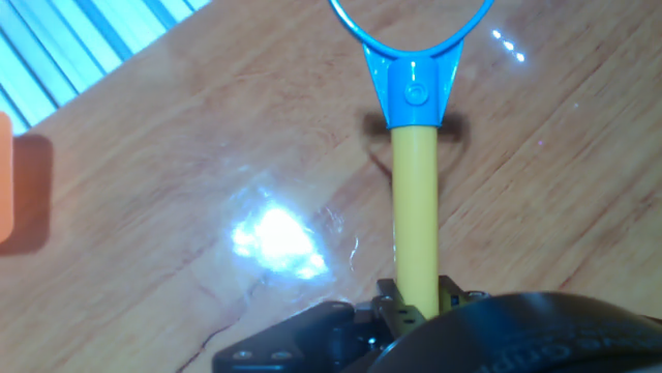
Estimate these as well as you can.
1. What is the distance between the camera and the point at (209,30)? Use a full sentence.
The estimated depth of the point at (209,30) from the camera is 0.393 meters.
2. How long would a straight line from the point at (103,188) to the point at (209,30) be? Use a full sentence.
A straight line from the point at (103,188) to the point at (209,30) would be 0.154 meters long.
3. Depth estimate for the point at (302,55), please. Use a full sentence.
Relative to the camera, the point at (302,55) sits at a depth of 0.389 meters.
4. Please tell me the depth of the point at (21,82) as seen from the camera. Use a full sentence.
The camera sees the point at (21,82) at a depth of 0.382 meters.
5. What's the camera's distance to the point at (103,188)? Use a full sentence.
Seen from the camera, the point at (103,188) lies at a depth of 0.364 meters.
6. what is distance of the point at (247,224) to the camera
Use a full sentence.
From the look of it, the point at (247,224) is 0.359 meters from the camera.
